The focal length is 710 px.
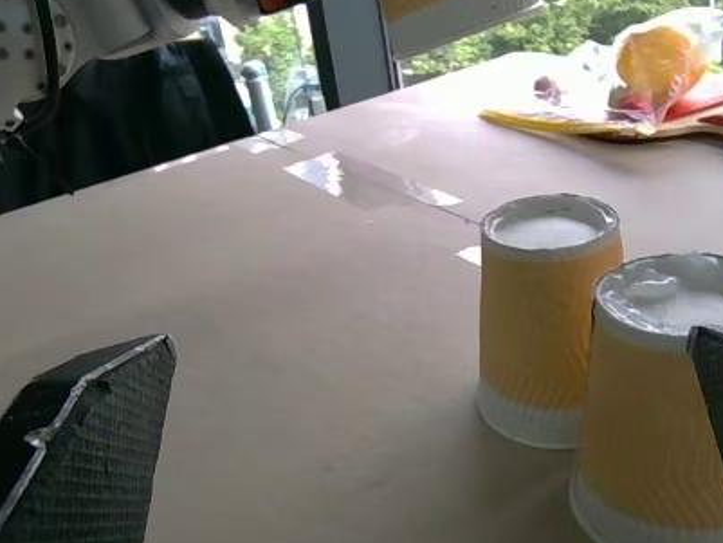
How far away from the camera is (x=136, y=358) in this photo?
0.290ft

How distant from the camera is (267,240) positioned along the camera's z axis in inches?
21.13

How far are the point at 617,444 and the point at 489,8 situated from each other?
0.640 feet

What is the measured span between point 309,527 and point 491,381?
9.5 centimetres

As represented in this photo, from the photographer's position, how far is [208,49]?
44.34 inches

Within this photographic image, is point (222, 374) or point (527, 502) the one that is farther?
point (222, 374)

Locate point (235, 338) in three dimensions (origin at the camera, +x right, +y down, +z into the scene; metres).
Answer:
(-0.074, 0.040, 0.418)

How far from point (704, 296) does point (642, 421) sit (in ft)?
0.142

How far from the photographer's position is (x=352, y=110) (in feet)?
2.702

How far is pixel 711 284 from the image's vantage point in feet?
0.738

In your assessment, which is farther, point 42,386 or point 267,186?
point 267,186

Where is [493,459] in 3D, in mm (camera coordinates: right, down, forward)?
(54, 77, 291)

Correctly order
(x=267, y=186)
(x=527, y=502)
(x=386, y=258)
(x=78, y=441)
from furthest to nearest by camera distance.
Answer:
1. (x=267, y=186)
2. (x=386, y=258)
3. (x=527, y=502)
4. (x=78, y=441)

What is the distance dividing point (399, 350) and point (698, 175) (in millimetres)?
273

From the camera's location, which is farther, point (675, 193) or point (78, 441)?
point (675, 193)

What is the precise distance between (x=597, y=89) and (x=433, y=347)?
0.391 meters

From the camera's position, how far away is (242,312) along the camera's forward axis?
0.444 m

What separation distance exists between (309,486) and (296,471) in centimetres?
1.1

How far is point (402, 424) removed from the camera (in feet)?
1.059

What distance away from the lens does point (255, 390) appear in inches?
14.54

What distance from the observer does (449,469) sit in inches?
11.42

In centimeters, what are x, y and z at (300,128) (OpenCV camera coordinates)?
(-6.9, -15.9, 80.6)

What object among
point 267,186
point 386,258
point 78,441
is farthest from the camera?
point 267,186
